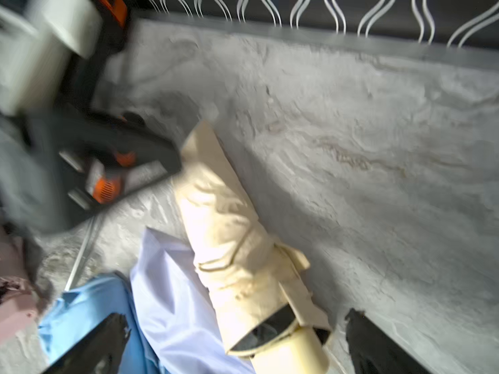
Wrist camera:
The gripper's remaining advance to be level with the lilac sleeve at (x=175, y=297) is 6 cm.
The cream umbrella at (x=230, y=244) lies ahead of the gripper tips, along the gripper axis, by 6 cm.
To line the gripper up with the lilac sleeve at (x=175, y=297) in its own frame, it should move 5 cm left and 5 cm down.
